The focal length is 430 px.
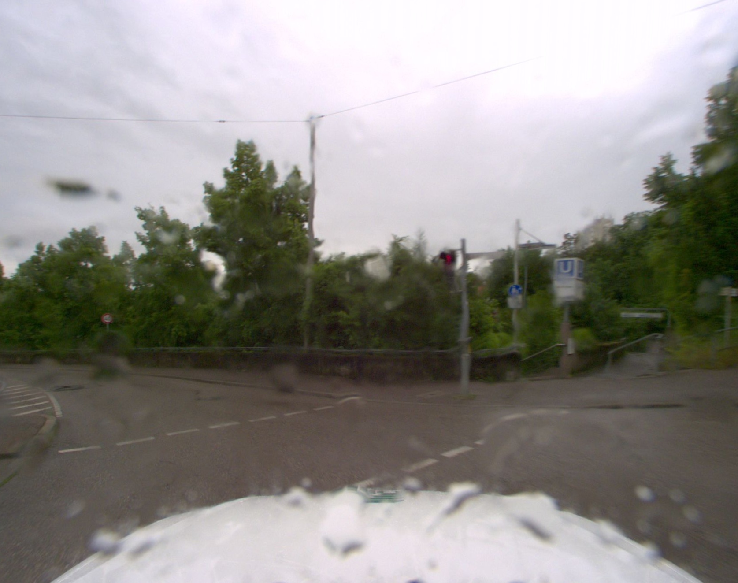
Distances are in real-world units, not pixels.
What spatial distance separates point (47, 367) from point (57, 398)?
19.9m

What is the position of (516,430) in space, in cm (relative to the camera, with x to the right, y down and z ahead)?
(214, 201, 614)

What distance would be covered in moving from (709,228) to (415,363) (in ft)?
37.0

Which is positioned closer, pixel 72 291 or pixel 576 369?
pixel 576 369

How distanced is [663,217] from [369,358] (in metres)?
13.2

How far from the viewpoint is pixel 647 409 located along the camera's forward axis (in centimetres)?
708

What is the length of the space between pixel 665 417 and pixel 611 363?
1480cm

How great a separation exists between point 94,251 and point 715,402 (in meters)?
36.2

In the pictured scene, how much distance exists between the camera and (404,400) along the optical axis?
888 cm

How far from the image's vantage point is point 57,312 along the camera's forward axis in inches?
1160

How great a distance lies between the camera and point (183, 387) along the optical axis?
14.0m

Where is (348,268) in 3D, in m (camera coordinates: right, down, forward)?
(-0.74, -0.73, 14.63)

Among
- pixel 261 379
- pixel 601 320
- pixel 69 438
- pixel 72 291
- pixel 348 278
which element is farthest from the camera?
pixel 601 320

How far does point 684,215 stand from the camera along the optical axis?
589 inches

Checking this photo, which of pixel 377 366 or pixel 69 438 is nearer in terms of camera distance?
pixel 69 438

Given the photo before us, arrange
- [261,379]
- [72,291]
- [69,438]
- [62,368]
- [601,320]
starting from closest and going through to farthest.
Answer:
[69,438], [261,379], [62,368], [72,291], [601,320]

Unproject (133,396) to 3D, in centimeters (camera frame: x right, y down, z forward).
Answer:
(-677, 297, 1186)

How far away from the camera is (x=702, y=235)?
46.8 feet

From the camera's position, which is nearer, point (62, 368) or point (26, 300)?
point (62, 368)

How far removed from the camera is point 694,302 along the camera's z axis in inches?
528

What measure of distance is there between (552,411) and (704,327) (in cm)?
899

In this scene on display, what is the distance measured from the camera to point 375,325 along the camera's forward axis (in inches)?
594

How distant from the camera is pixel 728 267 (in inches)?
588
